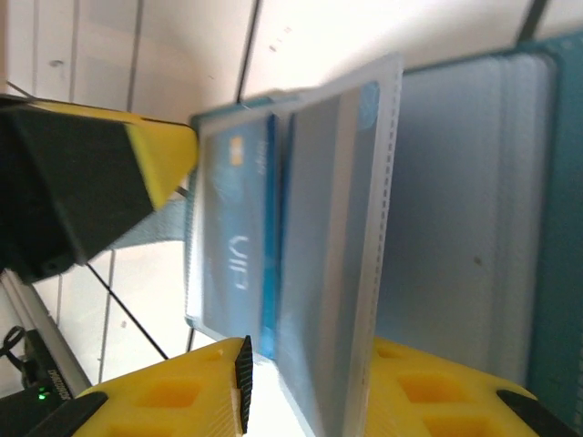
distance from camera to the holder at <556, 228> - 8.3 cm
depth to the tilted whitish-grey credit card at <323, 237> - 9.7 cm
front-most of the spot at pixel <262, 345>, the spot at pixel <234, 48> - the spot at pixel <262, 345>
the spot at pixel <219, 299> observed depth - 15.1 cm
deeper of the spot at pixel <517, 62> and the spot at pixel <54, 373> - the spot at pixel <54, 373>
